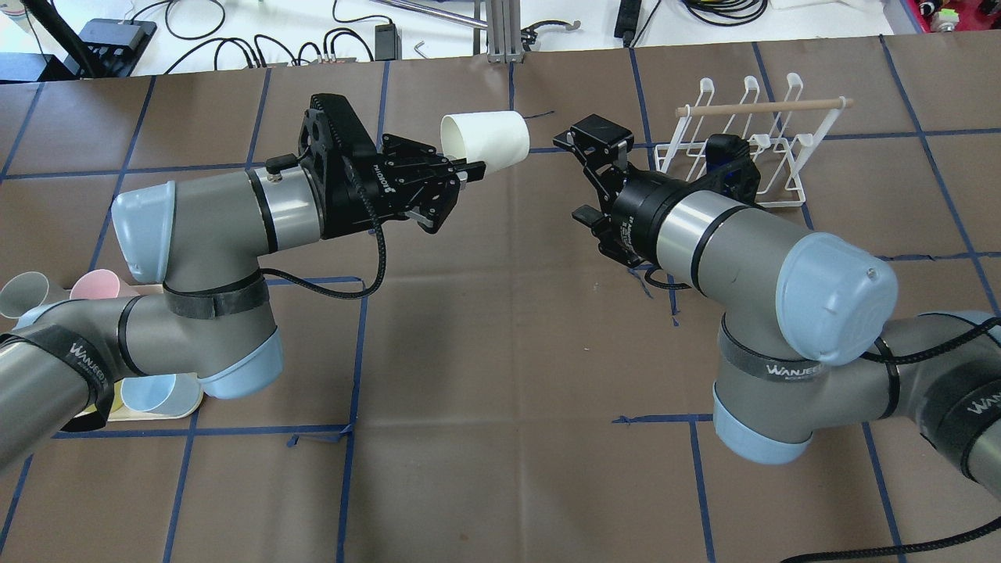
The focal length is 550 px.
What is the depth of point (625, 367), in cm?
80.8
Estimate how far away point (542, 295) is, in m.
0.865
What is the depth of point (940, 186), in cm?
90.9
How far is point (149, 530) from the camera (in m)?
0.750
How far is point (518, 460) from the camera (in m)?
0.766
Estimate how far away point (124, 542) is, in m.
0.747
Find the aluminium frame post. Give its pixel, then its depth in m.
(504, 16), 0.970 m
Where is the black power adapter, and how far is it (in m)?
(388, 41), 1.208 m
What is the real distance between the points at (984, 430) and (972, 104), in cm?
91.9
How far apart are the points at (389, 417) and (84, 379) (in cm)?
41.4
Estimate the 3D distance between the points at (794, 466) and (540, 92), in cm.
75.3
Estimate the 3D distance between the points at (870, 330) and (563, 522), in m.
0.499
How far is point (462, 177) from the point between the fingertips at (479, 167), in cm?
4.3
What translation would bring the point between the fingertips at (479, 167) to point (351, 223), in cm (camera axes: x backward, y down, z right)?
9.2, 7.0, -11.4
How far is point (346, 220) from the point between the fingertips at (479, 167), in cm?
16.7
